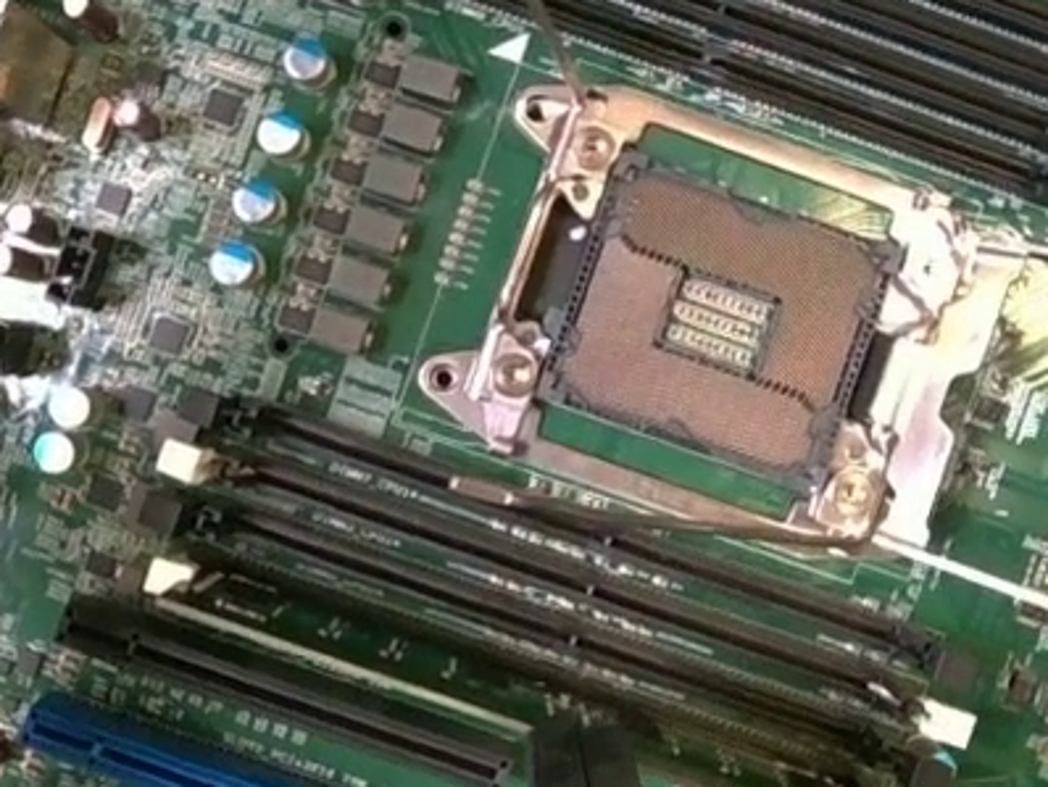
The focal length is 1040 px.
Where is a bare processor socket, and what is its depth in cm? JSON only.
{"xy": [717, 319], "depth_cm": 20.5}
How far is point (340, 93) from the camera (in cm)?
20.5
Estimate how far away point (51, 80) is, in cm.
20.0
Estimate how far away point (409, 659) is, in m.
0.192
